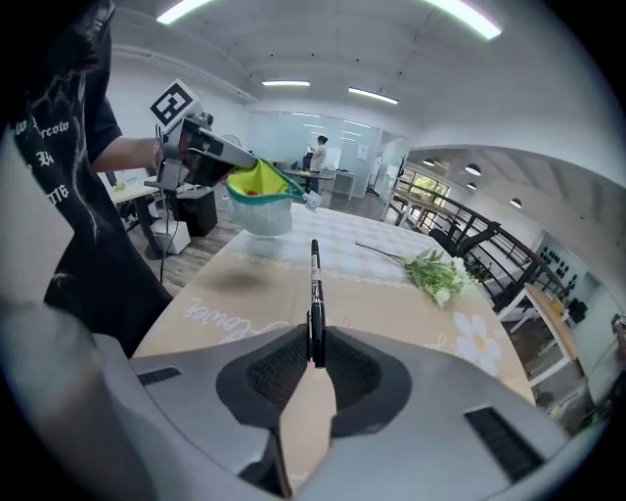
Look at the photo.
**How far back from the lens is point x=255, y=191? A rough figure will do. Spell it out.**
Two hundred twenty-seven millimetres

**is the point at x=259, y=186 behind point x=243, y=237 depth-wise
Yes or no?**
No

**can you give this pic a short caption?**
gripper holding a pen over a table

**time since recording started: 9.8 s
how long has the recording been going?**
it's been going for 9.8 seconds.

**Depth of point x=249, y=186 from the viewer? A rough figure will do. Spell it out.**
Two hundred twenty-two millimetres

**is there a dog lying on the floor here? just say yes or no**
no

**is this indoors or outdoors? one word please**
indoors

